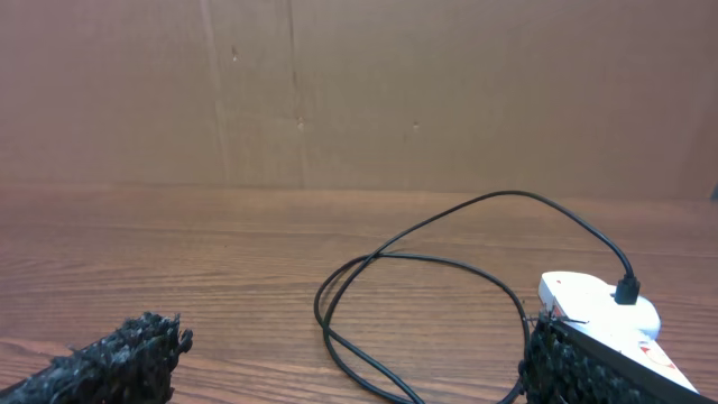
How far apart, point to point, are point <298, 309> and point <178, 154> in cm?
44.2
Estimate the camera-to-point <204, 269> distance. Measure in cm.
44.0
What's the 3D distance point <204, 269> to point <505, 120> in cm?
48.6
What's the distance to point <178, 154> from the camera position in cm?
66.7
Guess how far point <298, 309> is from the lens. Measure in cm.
37.5
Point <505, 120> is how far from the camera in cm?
57.1
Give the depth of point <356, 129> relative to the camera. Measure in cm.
60.8
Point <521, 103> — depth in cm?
55.7
